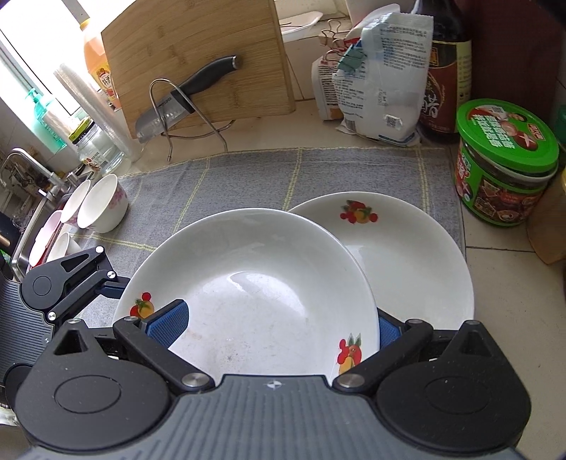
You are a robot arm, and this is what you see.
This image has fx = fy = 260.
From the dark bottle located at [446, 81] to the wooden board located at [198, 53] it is 30.6 cm.
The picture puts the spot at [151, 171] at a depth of 45.1 cm.
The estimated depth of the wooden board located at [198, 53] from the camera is 28.7 cm.
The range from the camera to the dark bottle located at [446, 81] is 18.8 cm.
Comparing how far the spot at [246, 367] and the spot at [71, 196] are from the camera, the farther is the spot at [71, 196].
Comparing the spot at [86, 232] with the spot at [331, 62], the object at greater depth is the spot at [86, 232].
